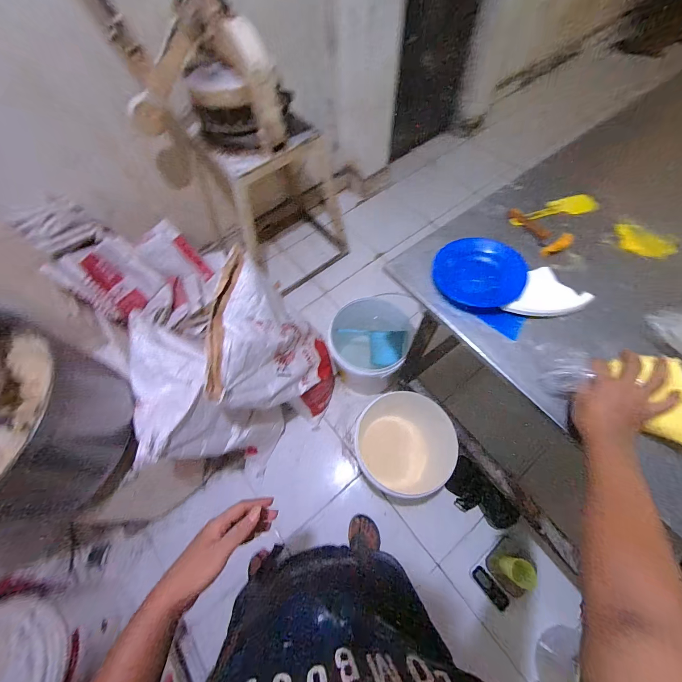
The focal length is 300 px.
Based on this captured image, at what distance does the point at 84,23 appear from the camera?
1.028 m

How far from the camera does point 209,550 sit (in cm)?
34.4

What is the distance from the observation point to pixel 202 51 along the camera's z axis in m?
0.899

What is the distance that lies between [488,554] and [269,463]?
0.876 metres

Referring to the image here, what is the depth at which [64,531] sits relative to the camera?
3.181 feet

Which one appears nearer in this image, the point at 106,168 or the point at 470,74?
the point at 106,168

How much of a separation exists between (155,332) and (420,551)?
3.875ft

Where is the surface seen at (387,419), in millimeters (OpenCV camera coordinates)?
(195, 329, 1251)

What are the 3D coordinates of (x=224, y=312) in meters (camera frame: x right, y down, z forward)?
(-0.309, -0.076, 0.793)

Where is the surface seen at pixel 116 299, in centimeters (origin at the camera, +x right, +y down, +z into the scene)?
(-80.6, -15.0, 107.5)

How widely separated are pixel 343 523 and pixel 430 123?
233.7 cm

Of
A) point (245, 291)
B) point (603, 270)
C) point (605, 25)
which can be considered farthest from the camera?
point (605, 25)

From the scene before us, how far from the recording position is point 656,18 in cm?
150.7

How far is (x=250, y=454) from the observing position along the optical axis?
1.210 meters

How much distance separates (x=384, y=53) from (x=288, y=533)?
7.109 feet

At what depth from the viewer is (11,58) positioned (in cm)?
87.6

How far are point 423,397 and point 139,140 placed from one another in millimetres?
1440

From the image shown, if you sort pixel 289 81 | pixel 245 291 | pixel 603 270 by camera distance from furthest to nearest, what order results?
pixel 289 81 > pixel 245 291 > pixel 603 270

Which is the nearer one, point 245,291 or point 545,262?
point 545,262

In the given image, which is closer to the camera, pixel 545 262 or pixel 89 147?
pixel 545 262

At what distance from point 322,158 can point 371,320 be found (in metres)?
1.054

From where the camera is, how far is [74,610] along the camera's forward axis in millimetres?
994

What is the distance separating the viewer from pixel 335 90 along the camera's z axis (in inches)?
57.49
